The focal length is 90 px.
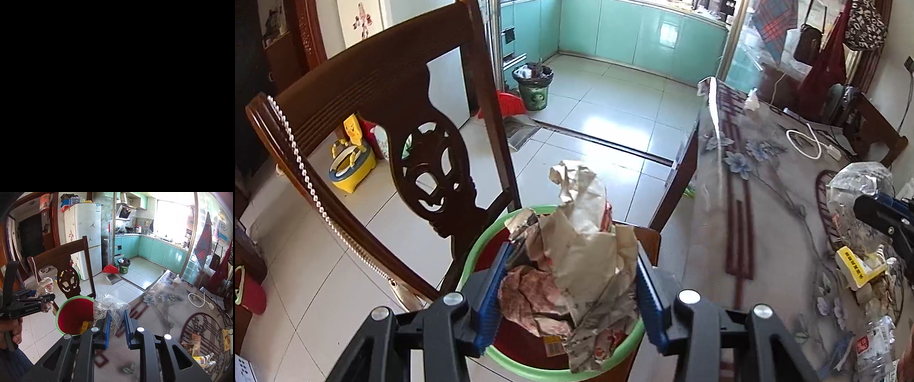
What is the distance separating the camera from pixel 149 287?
456mm

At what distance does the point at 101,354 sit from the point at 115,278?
1605mm

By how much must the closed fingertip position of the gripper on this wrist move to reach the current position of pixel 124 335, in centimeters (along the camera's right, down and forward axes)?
(2.3, 10.4, 12.7)

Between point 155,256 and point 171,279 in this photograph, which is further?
point 155,256

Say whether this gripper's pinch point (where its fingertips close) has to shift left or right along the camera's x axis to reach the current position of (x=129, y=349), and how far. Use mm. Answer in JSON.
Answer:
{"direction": "right", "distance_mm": 35}

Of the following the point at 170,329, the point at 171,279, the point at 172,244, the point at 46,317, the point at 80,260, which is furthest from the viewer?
the point at 172,244

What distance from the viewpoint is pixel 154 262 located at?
2.50m

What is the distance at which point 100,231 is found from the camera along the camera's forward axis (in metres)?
1.34

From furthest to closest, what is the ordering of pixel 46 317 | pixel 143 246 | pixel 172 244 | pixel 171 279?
pixel 143 246
pixel 172 244
pixel 46 317
pixel 171 279

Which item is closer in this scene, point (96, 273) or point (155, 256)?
point (96, 273)

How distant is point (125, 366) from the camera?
18.1cm

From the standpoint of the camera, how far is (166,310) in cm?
32.9

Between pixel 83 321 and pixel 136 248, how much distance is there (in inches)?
103.00

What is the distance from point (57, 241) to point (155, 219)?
2.88 metres

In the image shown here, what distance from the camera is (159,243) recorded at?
6.740ft

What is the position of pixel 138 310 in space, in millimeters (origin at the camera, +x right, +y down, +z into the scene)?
(82, 75, 330)

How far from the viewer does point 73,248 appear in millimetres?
482

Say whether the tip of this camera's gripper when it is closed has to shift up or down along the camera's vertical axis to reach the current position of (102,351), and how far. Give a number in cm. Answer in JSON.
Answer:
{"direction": "down", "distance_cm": 13.9}

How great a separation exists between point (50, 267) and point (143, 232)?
3366mm

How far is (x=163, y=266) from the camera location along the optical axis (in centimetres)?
233.9

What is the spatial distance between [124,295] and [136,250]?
176.0 centimetres

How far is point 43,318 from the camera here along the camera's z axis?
3.300 feet

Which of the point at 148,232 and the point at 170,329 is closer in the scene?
the point at 170,329

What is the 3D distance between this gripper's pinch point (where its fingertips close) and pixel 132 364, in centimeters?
18.4

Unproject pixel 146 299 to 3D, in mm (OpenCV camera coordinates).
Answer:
(127, 40, 371)

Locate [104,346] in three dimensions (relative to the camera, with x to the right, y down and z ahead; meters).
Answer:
(-0.010, 0.045, 0.062)

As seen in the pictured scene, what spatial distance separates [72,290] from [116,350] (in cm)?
51.7
